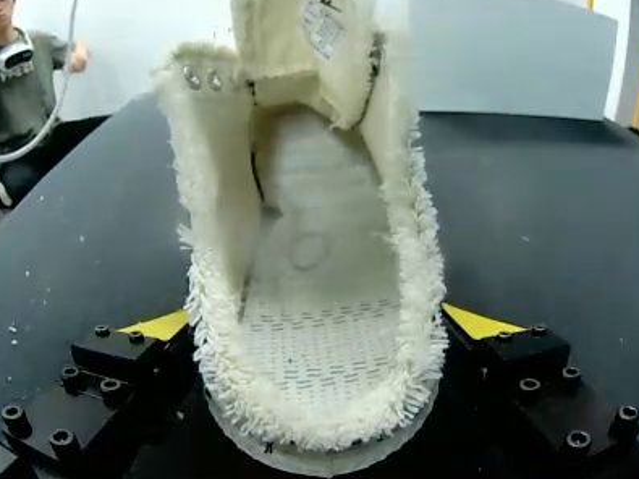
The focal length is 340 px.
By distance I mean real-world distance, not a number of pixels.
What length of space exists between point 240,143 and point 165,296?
7.8 cm

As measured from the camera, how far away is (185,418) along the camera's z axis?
0.10m

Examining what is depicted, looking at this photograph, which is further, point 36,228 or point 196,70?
point 36,228

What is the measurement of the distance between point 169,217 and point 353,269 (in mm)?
122

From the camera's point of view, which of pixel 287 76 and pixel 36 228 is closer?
pixel 287 76

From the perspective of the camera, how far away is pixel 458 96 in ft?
1.01

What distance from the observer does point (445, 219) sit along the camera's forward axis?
181 millimetres

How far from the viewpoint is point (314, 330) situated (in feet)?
0.38

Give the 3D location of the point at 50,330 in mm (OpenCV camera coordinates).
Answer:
(-127, 49, 122)

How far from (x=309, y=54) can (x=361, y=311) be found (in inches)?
4.98

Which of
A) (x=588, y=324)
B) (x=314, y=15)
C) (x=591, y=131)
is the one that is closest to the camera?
(x=588, y=324)

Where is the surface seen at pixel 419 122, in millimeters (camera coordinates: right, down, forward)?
(94, -108, 297)

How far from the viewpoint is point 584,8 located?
0.740 ft

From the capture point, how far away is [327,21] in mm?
137

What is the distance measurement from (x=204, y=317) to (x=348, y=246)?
72mm

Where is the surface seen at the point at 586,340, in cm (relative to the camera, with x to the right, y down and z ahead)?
(11.1, 4.8, 10.8)

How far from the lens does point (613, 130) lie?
29.1 centimetres

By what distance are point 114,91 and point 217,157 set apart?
162.4cm

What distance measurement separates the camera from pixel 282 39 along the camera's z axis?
150 mm

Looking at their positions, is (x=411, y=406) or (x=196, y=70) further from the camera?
(x=196, y=70)

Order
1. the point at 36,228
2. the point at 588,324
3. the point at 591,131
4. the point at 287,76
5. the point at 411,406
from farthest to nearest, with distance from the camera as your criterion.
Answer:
the point at 591,131, the point at 36,228, the point at 287,76, the point at 588,324, the point at 411,406

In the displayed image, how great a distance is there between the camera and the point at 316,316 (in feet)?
0.39

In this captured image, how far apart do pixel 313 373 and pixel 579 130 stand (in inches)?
14.94
